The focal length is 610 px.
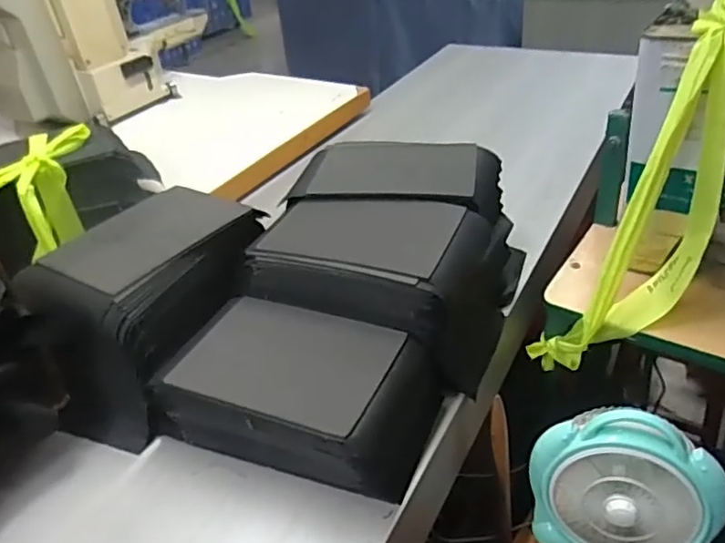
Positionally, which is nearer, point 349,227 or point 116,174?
point 349,227

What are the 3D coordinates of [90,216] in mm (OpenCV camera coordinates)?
(-417, -85, 962)

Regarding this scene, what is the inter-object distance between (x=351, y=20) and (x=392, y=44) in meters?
0.24

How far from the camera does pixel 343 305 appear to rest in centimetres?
70.6

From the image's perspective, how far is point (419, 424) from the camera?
664mm

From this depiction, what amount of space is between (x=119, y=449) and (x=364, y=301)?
0.33 m

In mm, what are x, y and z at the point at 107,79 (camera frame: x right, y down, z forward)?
(-543, -410, 1332)

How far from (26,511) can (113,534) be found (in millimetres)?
116

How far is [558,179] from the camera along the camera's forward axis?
109.5 cm

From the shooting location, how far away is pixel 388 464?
0.61 metres

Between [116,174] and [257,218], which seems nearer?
[257,218]

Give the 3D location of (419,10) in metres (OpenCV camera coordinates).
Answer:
(0.235, -1.061, 2.467)

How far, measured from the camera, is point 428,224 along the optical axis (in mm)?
712

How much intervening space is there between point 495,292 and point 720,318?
0.934 ft

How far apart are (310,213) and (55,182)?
0.41 meters

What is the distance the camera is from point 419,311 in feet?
2.18

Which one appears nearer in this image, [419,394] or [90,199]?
[419,394]

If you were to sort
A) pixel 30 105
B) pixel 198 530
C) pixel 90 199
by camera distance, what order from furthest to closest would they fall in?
pixel 30 105 > pixel 90 199 > pixel 198 530

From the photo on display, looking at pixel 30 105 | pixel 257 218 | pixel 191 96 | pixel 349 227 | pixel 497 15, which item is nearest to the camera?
pixel 349 227

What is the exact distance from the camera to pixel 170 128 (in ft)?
4.31

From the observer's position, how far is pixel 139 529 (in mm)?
622

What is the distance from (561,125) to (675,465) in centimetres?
77.0

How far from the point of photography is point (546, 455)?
78.7 centimetres
